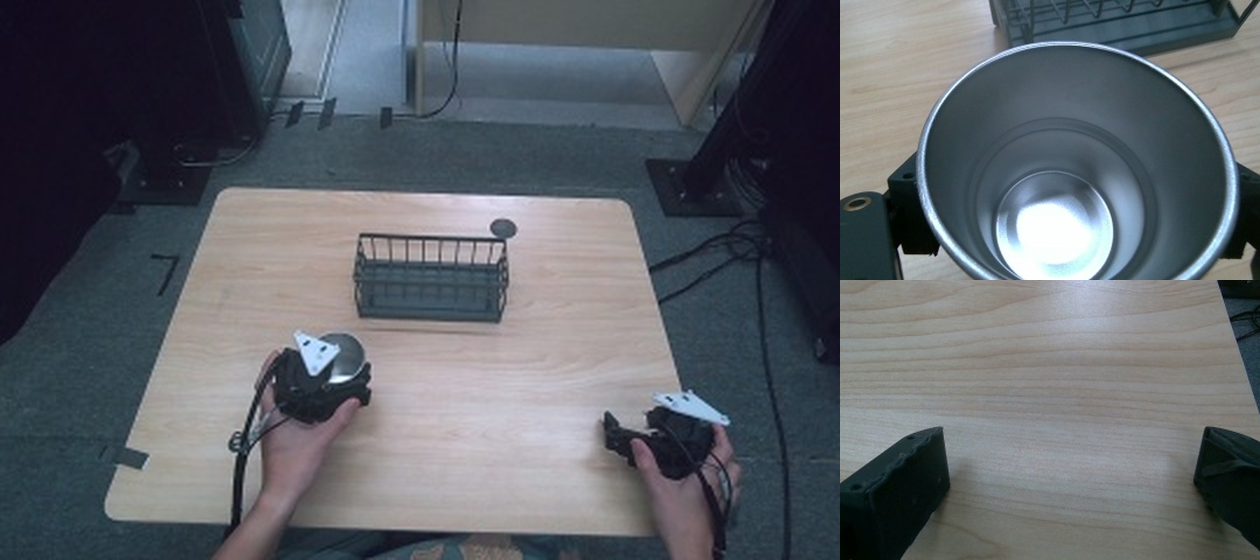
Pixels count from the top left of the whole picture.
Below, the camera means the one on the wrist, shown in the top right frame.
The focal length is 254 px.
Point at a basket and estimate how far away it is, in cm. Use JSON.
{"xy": [1113, 24], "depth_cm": 23.5}
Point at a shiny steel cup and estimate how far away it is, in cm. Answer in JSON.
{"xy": [1078, 175], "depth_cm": 12.3}
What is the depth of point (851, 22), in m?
0.288
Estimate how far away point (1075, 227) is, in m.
0.115
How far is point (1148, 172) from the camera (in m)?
0.085
